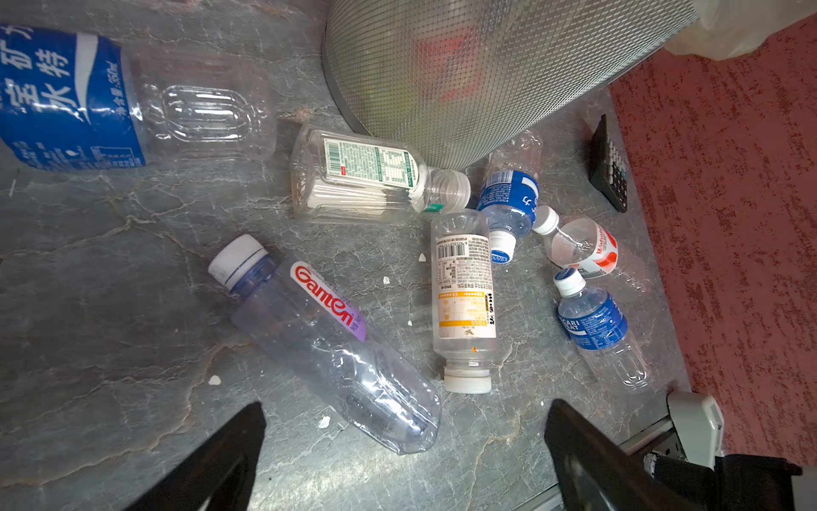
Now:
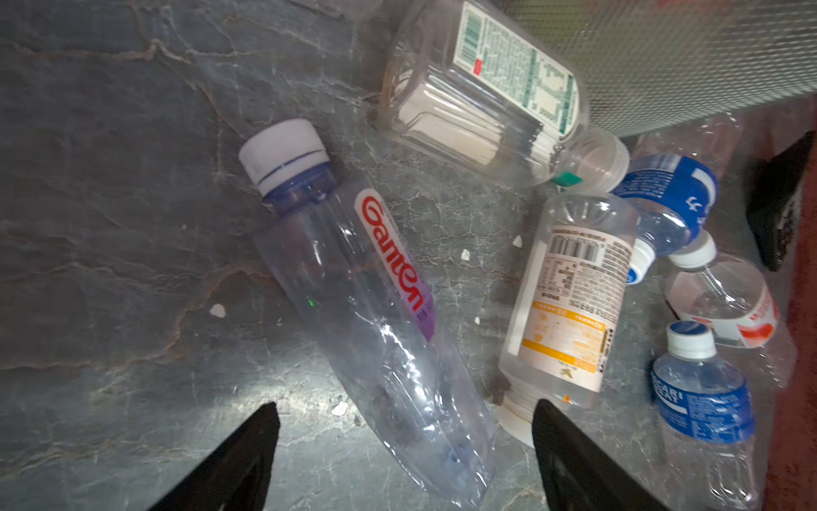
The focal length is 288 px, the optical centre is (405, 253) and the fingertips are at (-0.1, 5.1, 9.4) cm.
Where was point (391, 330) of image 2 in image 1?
[346, 352]
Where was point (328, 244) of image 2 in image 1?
[283, 306]
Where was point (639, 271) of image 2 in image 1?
[506, 250]
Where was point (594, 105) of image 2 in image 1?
[434, 157]
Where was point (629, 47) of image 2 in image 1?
[434, 125]
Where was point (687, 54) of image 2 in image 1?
[471, 116]
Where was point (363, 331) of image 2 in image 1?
[324, 359]
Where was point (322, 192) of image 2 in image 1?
[268, 273]
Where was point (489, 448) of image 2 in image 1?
[433, 403]
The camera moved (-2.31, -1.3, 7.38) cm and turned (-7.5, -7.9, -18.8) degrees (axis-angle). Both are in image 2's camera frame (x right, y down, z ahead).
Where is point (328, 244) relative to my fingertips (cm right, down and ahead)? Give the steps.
In image 1: (283, 306)
Lens distortion: small, but non-square pixels can throw off triangulation
Depth by eye ≈ 10.7 cm
Right of the camera = (x − centre x) × depth ÷ focal length = (328 − 405) × 10.7 ÷ 288 = -2.9 cm
Down from the camera = (y − centre y) × depth ÷ focal length = (244 − 253) × 10.7 ÷ 288 = -0.3 cm
Offset = (right, down, depth) − fingertips = (-2.9, -0.3, 10.7) − (-0.1, 5.1, 9.4) = (-2.8, -5.4, 1.3) cm
Is that point where the fingertips would close? no
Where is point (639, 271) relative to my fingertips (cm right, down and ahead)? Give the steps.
In image 1: (506, 250)
Lens distortion: small
Corrected for the turn = (506, 250) rotated by (7.5, 7.9, 18.8) degrees = (554, 253)
Disparity in x = 554 − 639 = -85 px
Pixels from centre = 554 − 405 = 149 px
Depth = (focal length × move right − pixels from centre × move ahead) ÷ disparity = (288 × (-2.31) − 149 × 7.38) ÷ (-85) = (-665.28 − 1099.62) ÷ (-85) = -1764.9 ÷ (-85) = 20.8 cm
Right of the camera = (x − centre x) × depth ÷ focal length = (639 − 405) × 20.8 ÷ 288 = 16.9 cm
Down from the camera = (y − centre y) × depth ÷ focal length = (271 − 253) × 20.8 ÷ 288 = 1.3 cm
Offset = (right, down, depth) − fingertips = (16.9, 1.3, 20.8) − (-0.1, 5.1, 9.4) = (17.0, -3.8, 11.4) cm
Is that point where the fingertips would close? no
